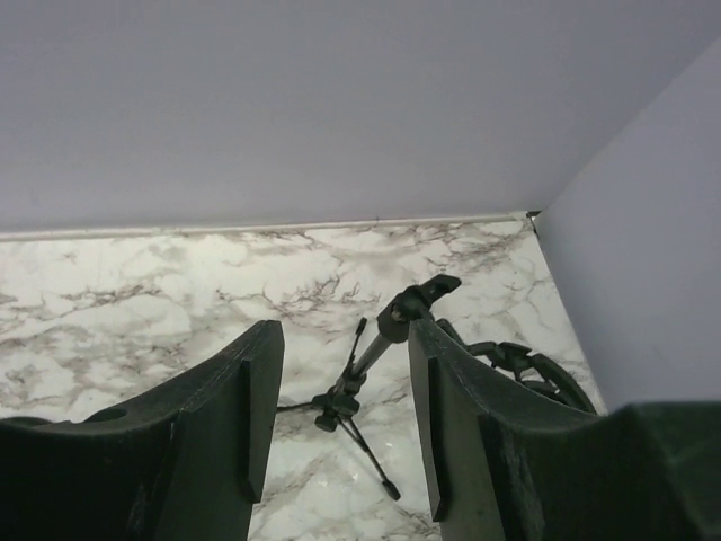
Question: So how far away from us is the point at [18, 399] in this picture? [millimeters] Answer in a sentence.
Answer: The camera is separated from the point at [18, 399] by 426 mm.

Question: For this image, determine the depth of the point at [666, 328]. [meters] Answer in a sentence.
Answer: The camera sees the point at [666, 328] at a depth of 0.518 m.

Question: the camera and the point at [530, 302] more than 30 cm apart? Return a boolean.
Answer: true

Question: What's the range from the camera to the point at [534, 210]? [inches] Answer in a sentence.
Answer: Seen from the camera, the point at [534, 210] lies at a depth of 27.5 in.

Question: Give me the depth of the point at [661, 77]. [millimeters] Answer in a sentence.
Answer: The point at [661, 77] is at a depth of 478 mm.

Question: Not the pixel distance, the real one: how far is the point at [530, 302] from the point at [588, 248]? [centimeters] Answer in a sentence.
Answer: Between the point at [530, 302] and the point at [588, 248], the distance is 11.6 cm.

